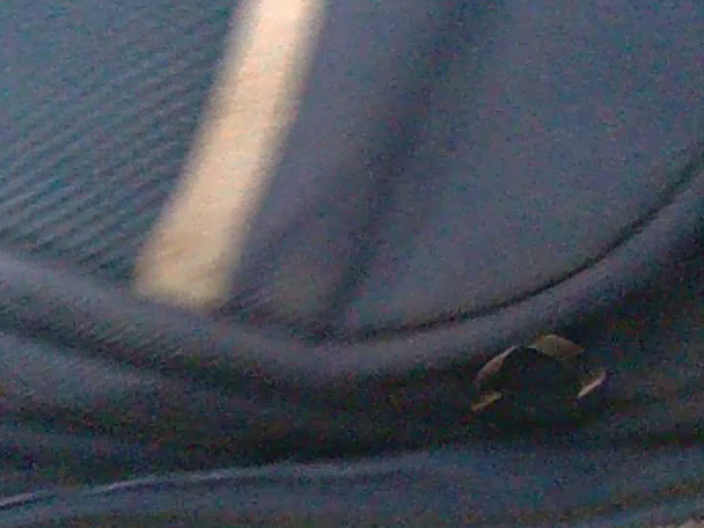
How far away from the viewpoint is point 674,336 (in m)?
0.09

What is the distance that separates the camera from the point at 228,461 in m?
0.10

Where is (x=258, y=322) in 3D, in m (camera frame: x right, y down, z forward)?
(-0.011, 0.007, 0.091)

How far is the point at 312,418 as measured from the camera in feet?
0.30

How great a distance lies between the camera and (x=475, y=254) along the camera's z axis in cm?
8.7

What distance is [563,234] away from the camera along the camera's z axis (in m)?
0.09

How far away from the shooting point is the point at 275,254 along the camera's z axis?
0.297 ft

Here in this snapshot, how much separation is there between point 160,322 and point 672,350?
57 millimetres

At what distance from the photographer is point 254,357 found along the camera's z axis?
9.2 cm

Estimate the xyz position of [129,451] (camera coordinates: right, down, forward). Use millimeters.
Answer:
(-28, 24, 100)

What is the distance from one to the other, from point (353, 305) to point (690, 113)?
0.04 metres

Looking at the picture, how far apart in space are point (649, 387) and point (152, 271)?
0.06 metres

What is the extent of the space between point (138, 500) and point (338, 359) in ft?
0.09

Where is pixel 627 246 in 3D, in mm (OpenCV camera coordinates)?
(29, -2, 84)

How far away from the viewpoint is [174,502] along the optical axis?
0.290 ft

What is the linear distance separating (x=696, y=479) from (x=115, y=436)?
0.218 ft

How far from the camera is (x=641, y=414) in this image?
0.282 ft
